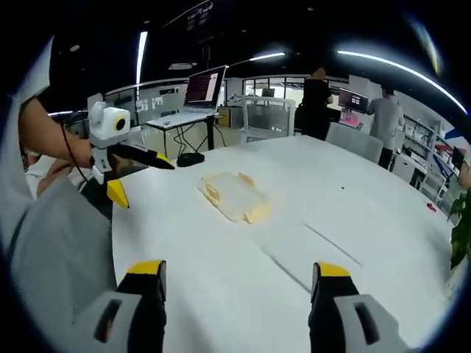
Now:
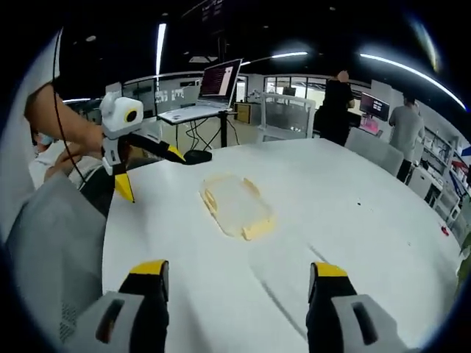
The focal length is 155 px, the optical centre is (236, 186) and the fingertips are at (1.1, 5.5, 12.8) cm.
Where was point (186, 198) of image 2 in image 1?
[185, 196]
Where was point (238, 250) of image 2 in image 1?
[242, 233]
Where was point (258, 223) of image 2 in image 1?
[258, 208]
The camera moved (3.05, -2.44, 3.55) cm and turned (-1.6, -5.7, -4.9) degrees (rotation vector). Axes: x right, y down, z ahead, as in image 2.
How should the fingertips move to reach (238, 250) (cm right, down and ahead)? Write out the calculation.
Match in image 1: (242, 233)
Lens distortion: too large to triangulate
Estimated depth ≈ 22.8 cm
Right of the camera ≈ 0.3 cm
Down from the camera ≈ 9.9 cm
From the fingertips = (right, down, depth) − fingertips = (0.3, 9.9, 22.8) − (1.1, 5.5, 12.8) = (-0.8, 4.4, 10.0) cm
Is that point where the fingertips would close? no
